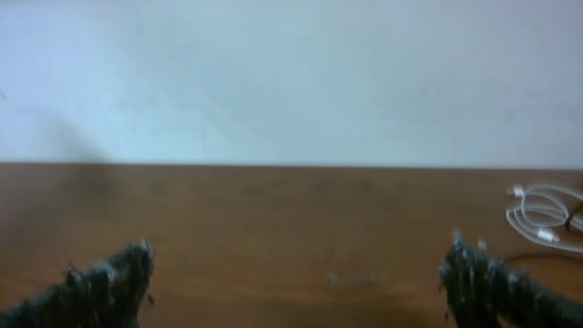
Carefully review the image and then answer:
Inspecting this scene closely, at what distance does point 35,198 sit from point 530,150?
3.295ft

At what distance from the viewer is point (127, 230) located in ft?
1.573

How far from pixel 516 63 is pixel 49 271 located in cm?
83.0

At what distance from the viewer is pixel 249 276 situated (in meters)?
0.393

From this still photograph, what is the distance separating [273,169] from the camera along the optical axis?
643 millimetres

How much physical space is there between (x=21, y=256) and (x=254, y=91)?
0.463m

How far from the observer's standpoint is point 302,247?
0.436 metres

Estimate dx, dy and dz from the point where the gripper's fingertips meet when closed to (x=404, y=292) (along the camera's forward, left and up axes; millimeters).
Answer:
(268, -144, -125)

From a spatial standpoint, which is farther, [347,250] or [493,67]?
[493,67]

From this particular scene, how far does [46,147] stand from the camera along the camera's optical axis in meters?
0.703

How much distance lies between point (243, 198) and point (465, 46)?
0.489m

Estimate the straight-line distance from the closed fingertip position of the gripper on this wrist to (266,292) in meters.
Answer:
0.306

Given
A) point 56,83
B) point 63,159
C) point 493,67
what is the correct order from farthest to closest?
point 63,159 > point 56,83 > point 493,67

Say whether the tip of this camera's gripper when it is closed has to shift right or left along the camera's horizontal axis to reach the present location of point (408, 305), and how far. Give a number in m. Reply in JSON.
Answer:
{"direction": "right", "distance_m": 0.142}

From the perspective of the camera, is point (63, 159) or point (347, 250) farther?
point (63, 159)

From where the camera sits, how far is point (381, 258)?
16.25 inches

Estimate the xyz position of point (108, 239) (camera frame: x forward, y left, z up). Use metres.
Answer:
(0.466, 0.285, -0.122)

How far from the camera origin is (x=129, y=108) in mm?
636

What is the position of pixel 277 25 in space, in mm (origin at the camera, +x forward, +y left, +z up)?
(536, 21, 250)

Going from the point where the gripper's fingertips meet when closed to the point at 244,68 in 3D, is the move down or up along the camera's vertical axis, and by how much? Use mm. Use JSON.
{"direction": "up", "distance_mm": 218}

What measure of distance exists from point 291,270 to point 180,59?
44.6 centimetres

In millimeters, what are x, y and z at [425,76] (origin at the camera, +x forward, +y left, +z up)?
(557, -260, 164)

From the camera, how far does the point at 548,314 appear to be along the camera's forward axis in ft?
0.183

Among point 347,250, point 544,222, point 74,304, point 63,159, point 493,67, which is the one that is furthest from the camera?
point 63,159

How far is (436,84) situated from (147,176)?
620 mm

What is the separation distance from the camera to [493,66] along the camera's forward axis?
0.540 metres

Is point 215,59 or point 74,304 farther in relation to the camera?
point 215,59
